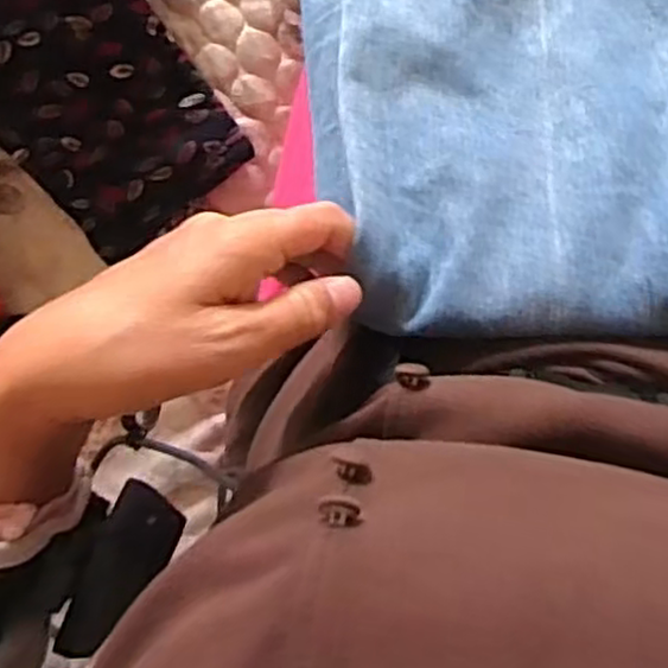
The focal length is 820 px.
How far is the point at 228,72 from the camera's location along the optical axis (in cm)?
53.1

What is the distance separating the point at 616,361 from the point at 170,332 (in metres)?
0.18

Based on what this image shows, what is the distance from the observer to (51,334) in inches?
11.39

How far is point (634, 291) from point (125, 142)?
1.076 feet

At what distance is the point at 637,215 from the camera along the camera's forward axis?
0.33 m

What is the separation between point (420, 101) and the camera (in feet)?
1.21

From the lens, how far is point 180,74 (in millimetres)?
508

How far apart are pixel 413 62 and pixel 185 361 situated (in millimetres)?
180

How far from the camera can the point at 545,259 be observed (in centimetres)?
32.9

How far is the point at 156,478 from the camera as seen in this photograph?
57.1 centimetres

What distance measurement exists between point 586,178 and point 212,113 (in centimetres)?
26.4

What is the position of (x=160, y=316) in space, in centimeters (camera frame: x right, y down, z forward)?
(-5.7, -0.8, 28.3)

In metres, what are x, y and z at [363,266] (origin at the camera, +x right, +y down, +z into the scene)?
(0.012, -0.028, 0.326)

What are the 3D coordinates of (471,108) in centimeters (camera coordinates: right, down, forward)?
(6.4, -10.6, 36.8)

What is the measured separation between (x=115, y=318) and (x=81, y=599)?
0.12 meters

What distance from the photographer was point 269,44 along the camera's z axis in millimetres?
522

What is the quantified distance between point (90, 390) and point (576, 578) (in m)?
0.16

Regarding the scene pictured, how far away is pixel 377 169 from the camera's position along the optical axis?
345 mm
